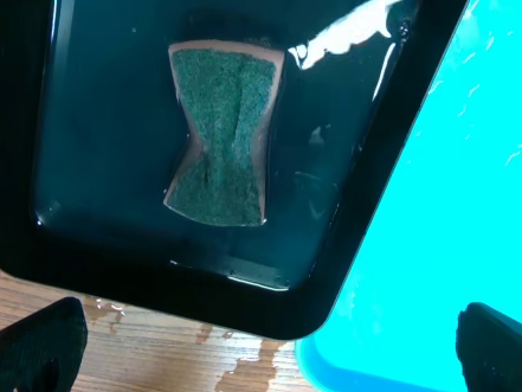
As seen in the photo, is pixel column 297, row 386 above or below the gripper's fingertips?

below

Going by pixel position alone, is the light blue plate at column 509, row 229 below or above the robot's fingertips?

above

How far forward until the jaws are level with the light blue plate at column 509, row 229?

13.1 cm

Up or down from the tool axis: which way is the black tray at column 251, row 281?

down

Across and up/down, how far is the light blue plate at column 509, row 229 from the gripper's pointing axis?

right by 14.7 cm and down by 5.8 cm

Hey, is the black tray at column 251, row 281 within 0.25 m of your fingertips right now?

yes

